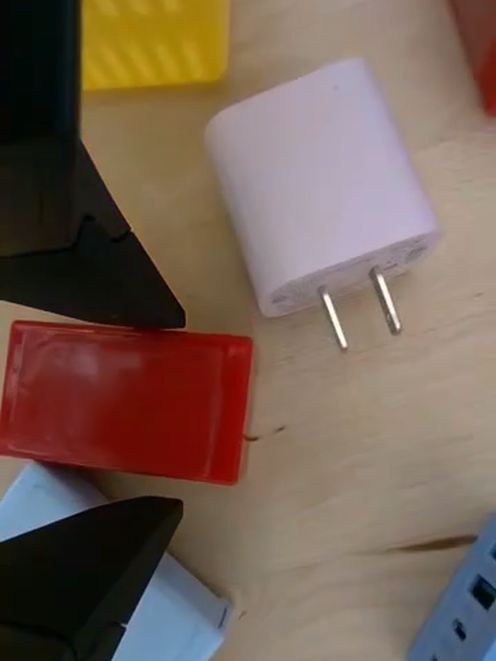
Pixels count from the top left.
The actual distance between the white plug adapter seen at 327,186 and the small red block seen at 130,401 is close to 0.066 m.
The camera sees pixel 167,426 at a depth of 0.104 m.
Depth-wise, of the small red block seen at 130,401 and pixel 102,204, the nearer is pixel 102,204.
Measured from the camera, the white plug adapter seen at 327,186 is 0.099 m away.
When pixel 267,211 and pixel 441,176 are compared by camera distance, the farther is pixel 441,176.
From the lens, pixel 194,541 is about 0.116 m away.
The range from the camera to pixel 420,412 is 0.115 m.
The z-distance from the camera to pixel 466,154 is 0.125 m.
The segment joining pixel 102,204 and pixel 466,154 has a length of 0.104 m.
